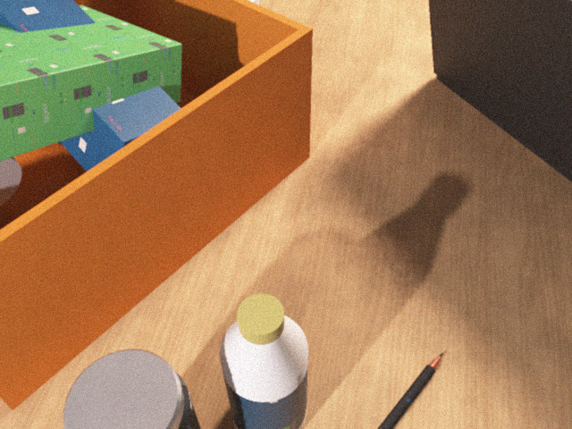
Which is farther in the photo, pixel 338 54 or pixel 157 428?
pixel 338 54

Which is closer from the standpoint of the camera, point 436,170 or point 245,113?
point 245,113

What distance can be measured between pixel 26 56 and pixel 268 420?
0.333 metres

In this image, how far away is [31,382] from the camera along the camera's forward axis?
19.32 inches

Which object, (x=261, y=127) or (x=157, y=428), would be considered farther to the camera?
(x=261, y=127)

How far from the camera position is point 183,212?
1.773ft

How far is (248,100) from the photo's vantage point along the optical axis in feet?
1.750

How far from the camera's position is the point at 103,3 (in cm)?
70.5

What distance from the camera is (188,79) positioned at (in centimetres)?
74.4

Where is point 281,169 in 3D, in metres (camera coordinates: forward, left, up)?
(0.647, 0.004, 0.050)

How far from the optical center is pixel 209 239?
60.1cm

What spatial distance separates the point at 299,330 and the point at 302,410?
8.0 cm

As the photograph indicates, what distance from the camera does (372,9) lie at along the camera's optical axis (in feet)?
2.953

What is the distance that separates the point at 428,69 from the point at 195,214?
421mm

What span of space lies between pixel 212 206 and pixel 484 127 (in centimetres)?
36.3

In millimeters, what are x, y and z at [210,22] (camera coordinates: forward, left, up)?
(642, 84, 212)

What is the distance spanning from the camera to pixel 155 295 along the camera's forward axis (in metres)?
0.563
